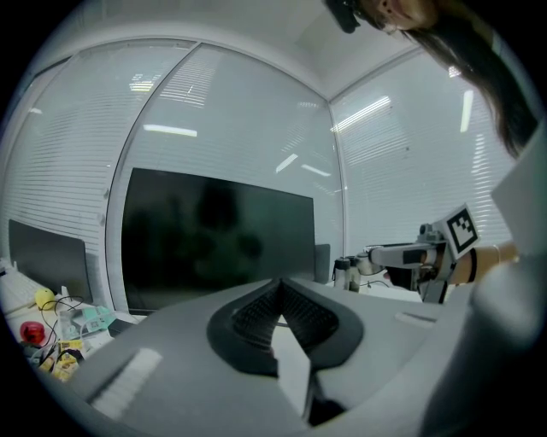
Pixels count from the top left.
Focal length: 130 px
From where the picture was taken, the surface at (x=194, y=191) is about 12 inches away.
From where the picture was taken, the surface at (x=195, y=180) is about 12 inches away.
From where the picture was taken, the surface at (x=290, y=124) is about 28 inches away.
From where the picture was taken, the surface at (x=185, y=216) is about 11 inches away.
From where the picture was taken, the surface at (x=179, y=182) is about 11 inches away.
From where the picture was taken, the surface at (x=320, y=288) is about 3 inches away.
